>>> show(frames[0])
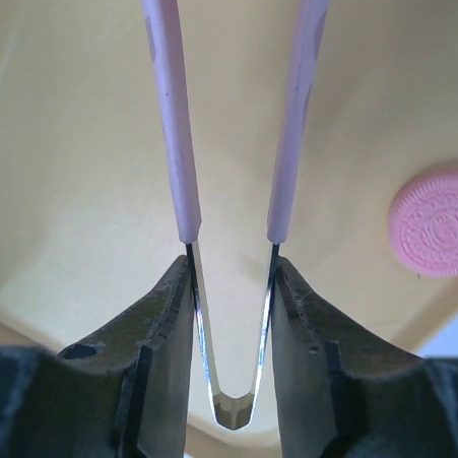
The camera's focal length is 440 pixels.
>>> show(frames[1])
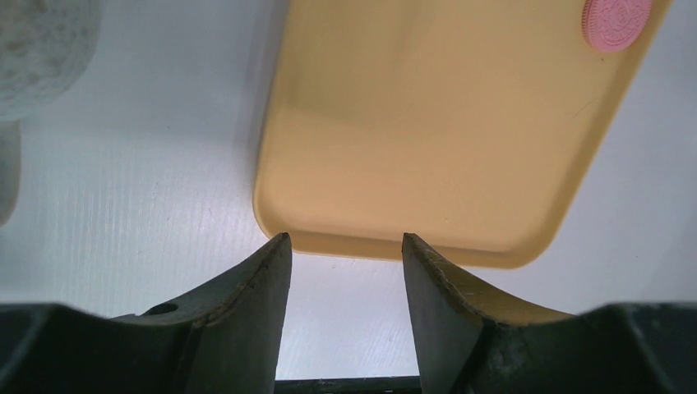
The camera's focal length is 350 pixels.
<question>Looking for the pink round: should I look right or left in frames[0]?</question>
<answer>right</answer>
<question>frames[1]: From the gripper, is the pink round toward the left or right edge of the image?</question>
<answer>right</answer>
